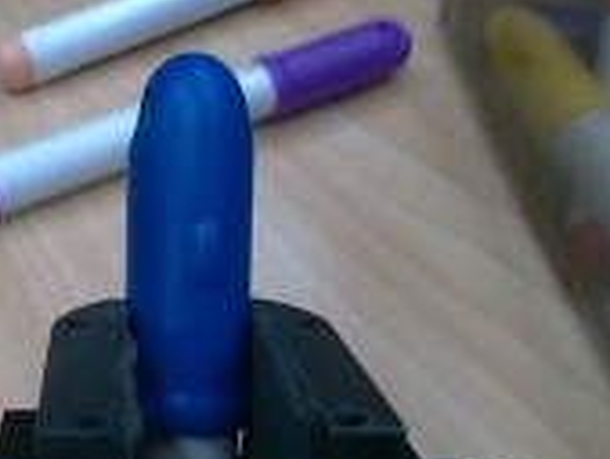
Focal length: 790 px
Question: Checking: how far is the blue marker seen at <189, 240> from my camera right now?
Answer: Measured from the camera, the blue marker seen at <189, 240> is 9.6 cm away.

Question: What's the distance to the spot at pixel <164, 37> from the camera position?
Answer: The depth of the spot at pixel <164, 37> is 24.6 cm.

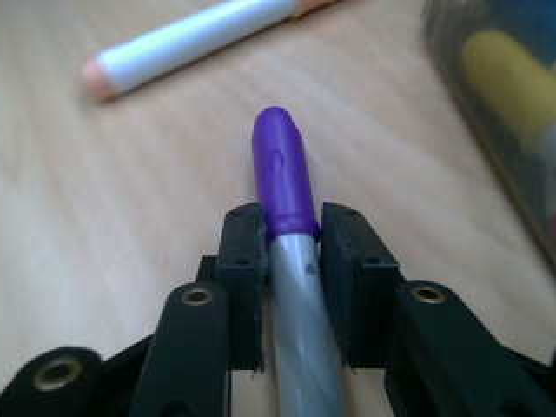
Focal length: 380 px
Question: Checking: how far is the grey purple-capped marker seen at <285, 178> from my camera right now?
Answer: Measured from the camera, the grey purple-capped marker seen at <285, 178> is 9.5 cm away.

Question: What's the distance to the spot at pixel <393, 346> from the camera position?
Answer: The depth of the spot at pixel <393, 346> is 7.0 cm.

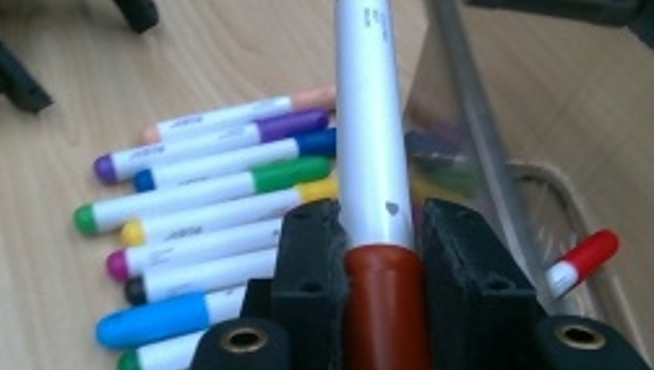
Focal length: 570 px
Question: Checking: how far is the container wall seen at <618, 105> from my camera right now?
Answer: Measured from the camera, the container wall seen at <618, 105> is 32.4 cm away.

Question: What's the distance to the spot at pixel <543, 175> from the camera position?
Answer: The depth of the spot at pixel <543, 175> is 36.4 cm.

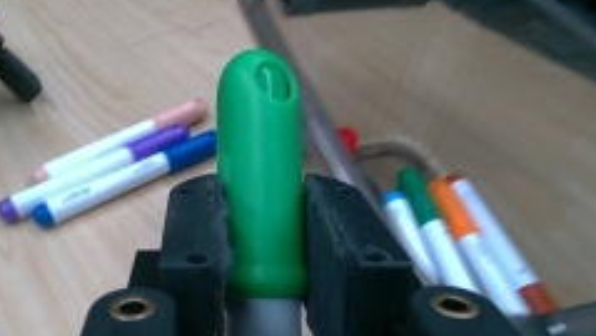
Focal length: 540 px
Question: Checking: how far is the green-capped marker seen at <260, 165> from my camera right now?
Answer: Measured from the camera, the green-capped marker seen at <260, 165> is 10.6 cm away.

Question: What's the distance to the spot at pixel <365, 73> from the camera position?
Answer: The depth of the spot at pixel <365, 73> is 36.7 cm.

